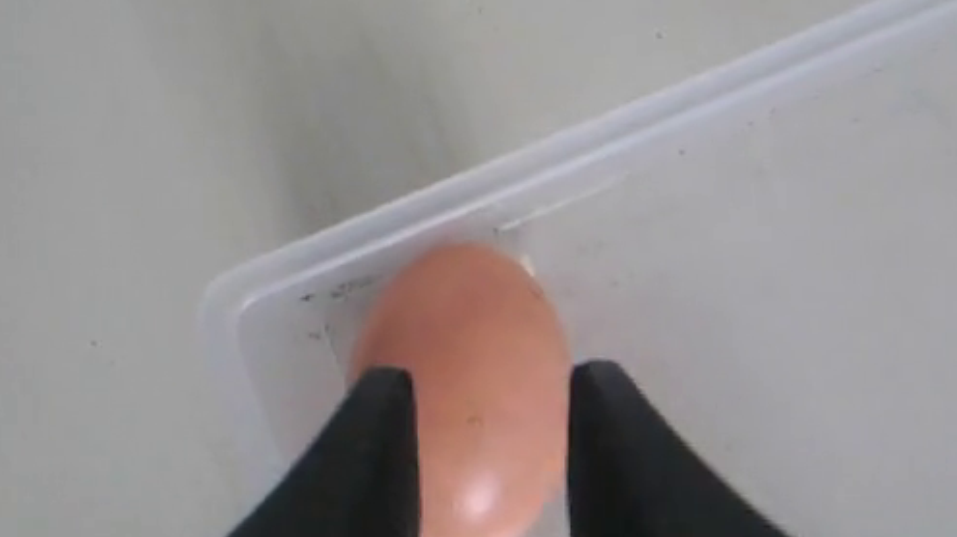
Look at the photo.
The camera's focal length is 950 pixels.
How far away along the pointing direction is the egg seen at column 463, row 319 from the gripper fingertips?
About 4.4 centimetres
Lateral shift needed to align the end effector with the egg seen at column 463, row 319?
0.4 centimetres to the left
